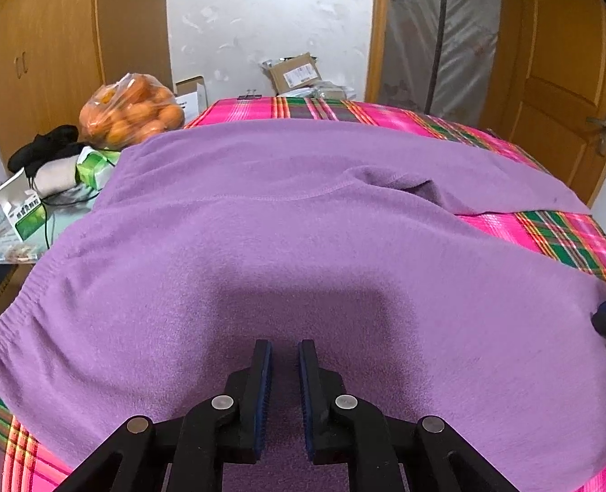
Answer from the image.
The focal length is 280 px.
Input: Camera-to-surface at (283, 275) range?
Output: Roughly 15.0 cm.
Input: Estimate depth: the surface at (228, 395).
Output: Roughly 7.9 cm.
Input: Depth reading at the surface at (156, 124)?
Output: Roughly 60.9 cm.
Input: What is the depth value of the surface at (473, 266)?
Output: Roughly 16.8 cm.
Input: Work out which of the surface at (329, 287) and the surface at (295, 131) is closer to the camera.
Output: The surface at (329, 287).
